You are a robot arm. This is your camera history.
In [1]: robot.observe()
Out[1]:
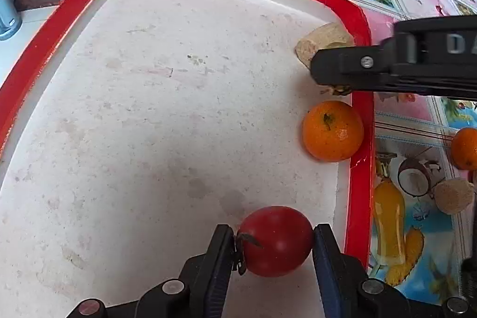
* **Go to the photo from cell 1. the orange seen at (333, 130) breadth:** 4 cm
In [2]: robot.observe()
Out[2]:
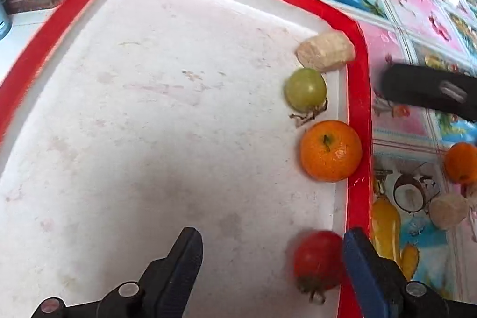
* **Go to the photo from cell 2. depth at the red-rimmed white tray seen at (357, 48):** 21 cm
